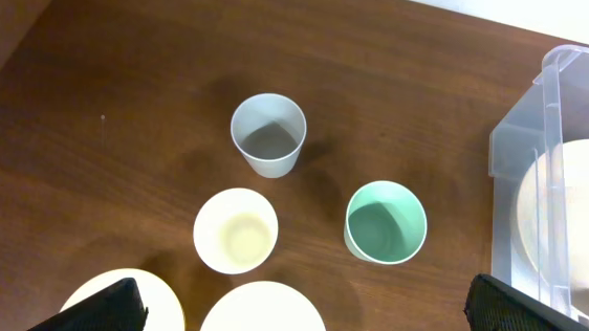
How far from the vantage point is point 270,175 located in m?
0.402

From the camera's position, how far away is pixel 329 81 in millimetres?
471

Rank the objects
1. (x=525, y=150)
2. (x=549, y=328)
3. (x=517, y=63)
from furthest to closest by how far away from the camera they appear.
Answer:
1. (x=517, y=63)
2. (x=525, y=150)
3. (x=549, y=328)

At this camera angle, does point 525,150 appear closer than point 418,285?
Yes

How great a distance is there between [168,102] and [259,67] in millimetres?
131

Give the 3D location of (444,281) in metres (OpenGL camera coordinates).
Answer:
(0.169, -0.130, -0.371)

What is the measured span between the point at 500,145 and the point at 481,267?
15.0 centimetres

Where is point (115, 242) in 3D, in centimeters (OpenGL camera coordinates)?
(-20.3, -8.8, -39.1)

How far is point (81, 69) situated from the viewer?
18.92 inches

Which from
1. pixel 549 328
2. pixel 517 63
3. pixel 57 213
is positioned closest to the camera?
pixel 549 328

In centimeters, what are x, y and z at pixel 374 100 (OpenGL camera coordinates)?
(10.9, 8.9, -45.9)

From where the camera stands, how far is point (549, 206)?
0.268 meters

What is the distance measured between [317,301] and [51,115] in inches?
16.15

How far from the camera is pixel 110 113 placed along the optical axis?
454mm

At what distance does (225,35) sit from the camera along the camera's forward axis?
1.647ft

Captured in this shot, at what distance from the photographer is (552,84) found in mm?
310

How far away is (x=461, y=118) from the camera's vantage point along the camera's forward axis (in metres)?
0.448

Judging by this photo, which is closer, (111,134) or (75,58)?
(111,134)

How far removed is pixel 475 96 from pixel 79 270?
53.8cm

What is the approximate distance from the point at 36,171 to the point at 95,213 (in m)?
0.098

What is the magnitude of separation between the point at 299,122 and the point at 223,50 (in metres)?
0.202

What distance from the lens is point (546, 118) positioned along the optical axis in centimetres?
30.1

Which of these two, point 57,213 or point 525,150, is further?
point 57,213
